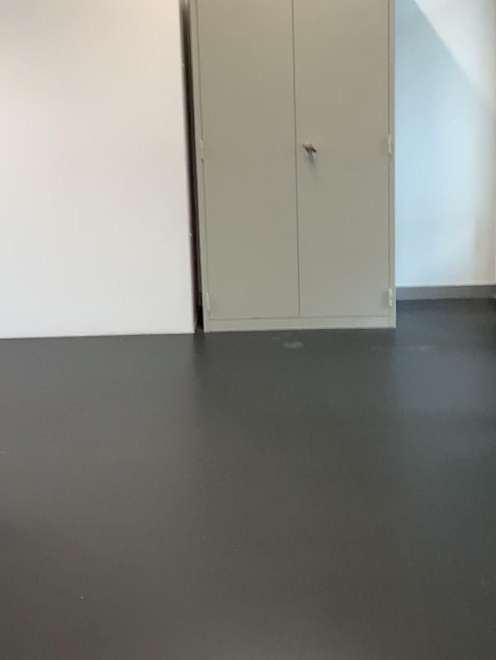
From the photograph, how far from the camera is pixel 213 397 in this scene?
4474mm

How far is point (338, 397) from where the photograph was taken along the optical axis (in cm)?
442

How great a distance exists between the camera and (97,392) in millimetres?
4560

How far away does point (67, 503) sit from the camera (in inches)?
140

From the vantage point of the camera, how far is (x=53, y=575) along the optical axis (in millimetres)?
3109

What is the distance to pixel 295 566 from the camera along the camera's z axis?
3116 millimetres

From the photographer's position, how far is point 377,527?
3319mm

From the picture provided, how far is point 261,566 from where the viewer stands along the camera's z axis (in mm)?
3121

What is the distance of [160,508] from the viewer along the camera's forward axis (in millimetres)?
3495
